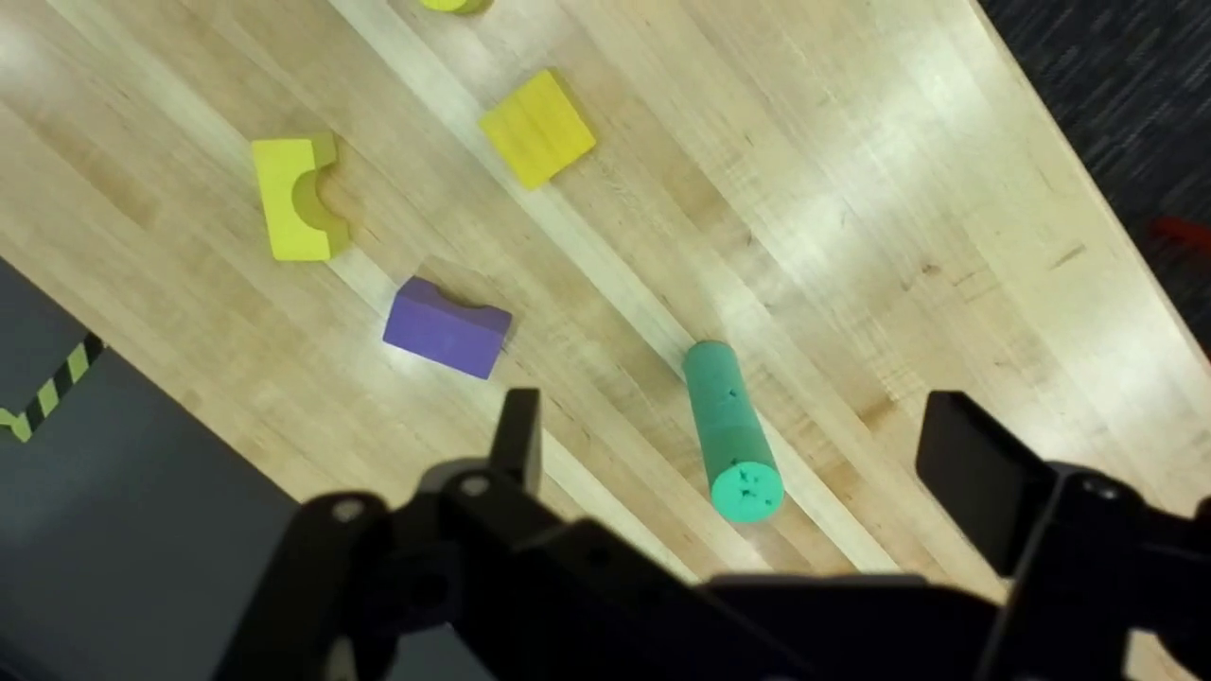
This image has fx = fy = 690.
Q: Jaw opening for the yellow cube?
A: around 2.0in
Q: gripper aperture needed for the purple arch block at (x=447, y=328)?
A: around 1.8in
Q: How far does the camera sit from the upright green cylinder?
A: around 16.1in
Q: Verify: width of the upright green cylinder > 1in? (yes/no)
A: yes
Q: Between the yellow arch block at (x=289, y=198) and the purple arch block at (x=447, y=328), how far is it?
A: around 4.9in
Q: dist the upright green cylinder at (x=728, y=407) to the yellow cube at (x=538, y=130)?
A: around 7.7in
